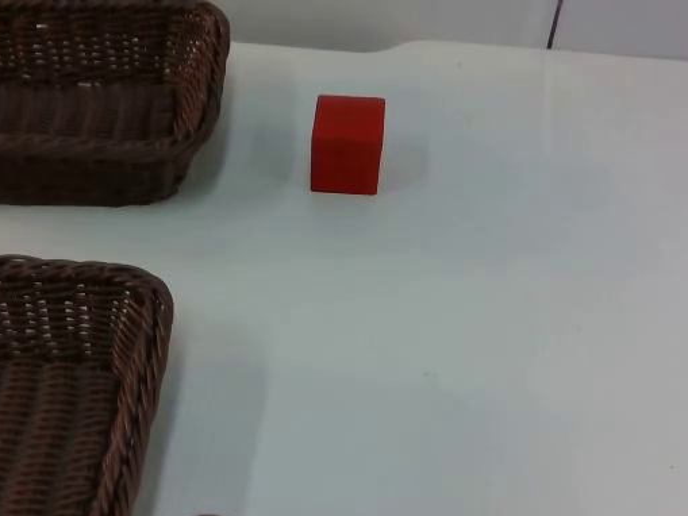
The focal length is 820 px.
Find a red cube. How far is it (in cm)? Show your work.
Pixel: (348, 142)
Edge pixels: (344, 194), (350, 95)
Size in pixels = √((350 - 344)² + (194 - 95)²) = 99 px
Actual size ≈ 6.9 cm
Depth = focal length · actual size / size in pixels = 820 · 6.9 / 99 = 57.2 cm
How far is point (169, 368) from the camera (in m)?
0.498
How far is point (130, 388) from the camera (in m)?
0.409
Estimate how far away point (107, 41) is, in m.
0.655
